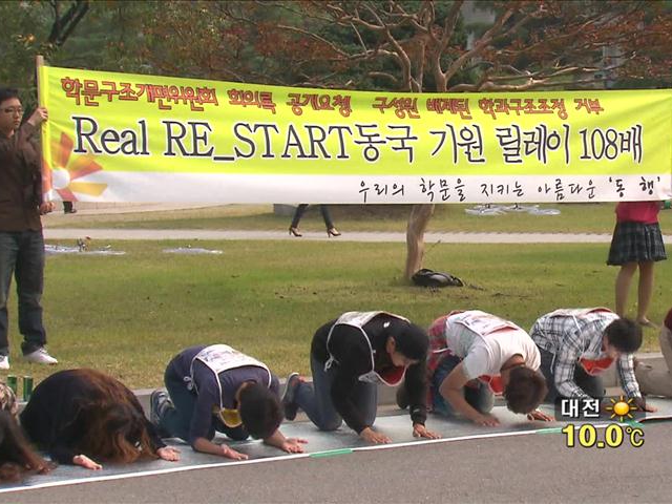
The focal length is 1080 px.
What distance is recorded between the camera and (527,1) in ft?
33.1

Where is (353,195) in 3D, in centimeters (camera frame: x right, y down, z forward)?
(11, -37, 710)

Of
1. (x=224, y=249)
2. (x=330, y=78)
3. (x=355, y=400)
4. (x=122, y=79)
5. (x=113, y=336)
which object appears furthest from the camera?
(x=224, y=249)

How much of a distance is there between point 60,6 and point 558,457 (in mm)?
13743

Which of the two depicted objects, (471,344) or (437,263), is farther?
(437,263)

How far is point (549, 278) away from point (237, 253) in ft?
15.8

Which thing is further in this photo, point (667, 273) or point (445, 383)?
point (667, 273)

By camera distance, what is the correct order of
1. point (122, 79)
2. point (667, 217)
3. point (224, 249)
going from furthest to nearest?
point (667, 217) → point (224, 249) → point (122, 79)

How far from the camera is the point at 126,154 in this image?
263 inches

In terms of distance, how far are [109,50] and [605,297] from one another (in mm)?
7534

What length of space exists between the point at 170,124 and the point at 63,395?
2320 millimetres

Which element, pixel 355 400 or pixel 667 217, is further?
pixel 667 217

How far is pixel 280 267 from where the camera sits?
41.8 ft

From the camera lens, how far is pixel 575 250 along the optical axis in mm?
15082

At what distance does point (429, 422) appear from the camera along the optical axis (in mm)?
6016

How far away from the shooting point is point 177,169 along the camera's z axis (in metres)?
6.81

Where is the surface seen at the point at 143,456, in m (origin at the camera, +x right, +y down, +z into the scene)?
(-0.92, 0.98, 5.20)

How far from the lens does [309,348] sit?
7547 millimetres

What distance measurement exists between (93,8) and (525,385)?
11898 millimetres

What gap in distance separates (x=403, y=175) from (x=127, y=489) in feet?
10.6

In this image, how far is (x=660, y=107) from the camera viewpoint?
7793 mm

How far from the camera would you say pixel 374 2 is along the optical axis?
37.0 feet

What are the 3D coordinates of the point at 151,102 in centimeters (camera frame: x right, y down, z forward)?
(-115, -93, 676)
